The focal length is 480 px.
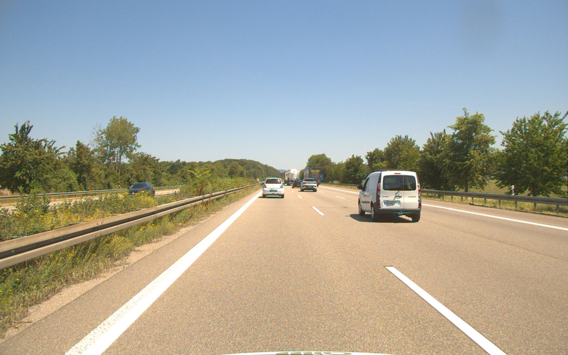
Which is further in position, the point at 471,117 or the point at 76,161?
the point at 76,161

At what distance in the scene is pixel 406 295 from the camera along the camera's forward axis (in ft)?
21.0

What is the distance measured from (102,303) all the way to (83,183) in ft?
199

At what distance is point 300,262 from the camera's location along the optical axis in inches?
343

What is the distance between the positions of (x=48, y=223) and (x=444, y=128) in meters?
48.3

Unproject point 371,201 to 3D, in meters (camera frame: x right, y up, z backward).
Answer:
(3.14, -0.95, -18.09)

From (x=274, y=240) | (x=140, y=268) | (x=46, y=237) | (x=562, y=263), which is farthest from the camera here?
(x=274, y=240)

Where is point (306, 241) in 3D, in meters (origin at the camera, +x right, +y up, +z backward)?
(0.44, -1.56, -11.75)

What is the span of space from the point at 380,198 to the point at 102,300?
12014 millimetres

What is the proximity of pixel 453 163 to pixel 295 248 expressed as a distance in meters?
37.8

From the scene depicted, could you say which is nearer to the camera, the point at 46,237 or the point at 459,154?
the point at 46,237

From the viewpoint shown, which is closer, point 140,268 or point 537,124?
point 140,268

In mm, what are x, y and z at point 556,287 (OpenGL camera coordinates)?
(3865, -1558, -6890)

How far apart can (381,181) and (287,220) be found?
146 inches

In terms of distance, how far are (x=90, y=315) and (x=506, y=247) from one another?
9.19 meters

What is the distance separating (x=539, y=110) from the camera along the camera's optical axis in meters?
36.6

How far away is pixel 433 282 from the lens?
720 cm

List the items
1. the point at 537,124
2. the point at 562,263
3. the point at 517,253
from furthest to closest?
the point at 537,124, the point at 517,253, the point at 562,263

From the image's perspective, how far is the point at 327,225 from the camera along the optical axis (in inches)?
629

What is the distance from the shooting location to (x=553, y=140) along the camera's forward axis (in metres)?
33.5

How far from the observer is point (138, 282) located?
7009 millimetres

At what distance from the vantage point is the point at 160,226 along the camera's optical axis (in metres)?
12.9

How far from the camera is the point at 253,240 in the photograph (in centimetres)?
1182
